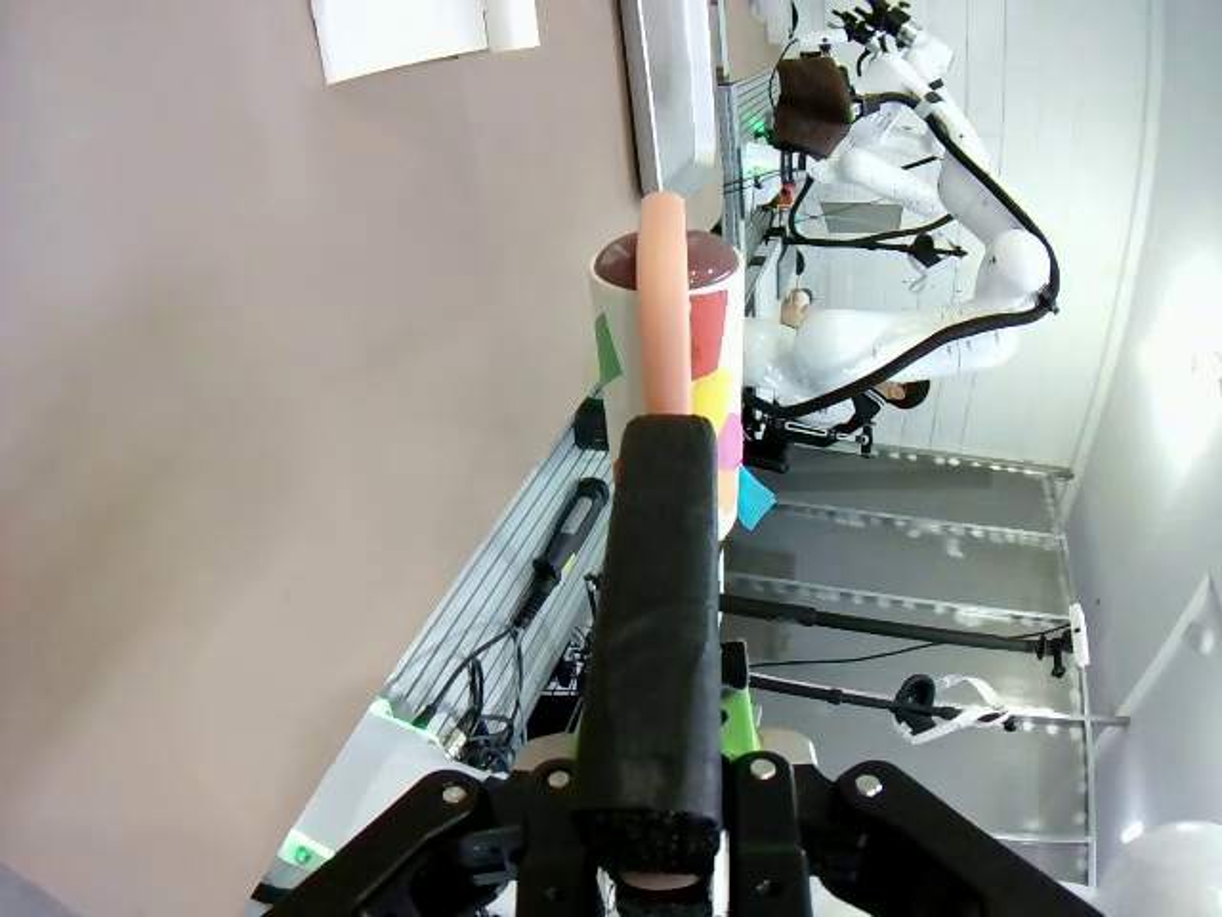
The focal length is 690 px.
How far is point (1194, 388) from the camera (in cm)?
230.2
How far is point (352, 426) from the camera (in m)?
0.36
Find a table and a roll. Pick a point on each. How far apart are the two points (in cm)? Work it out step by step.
Table: at (287, 383), depth ≈ 31.2 cm
Roll: at (671, 314), depth ≈ 14.4 cm
Difference across the image ≈ 17.2 cm
Depth difference = 31.2 - 14.4 = 16.8 cm
Straight-line distance = √(difference across the image² + depth difference²) = √(17.2² + 16.8²) = 24.0 cm
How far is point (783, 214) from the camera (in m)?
2.58
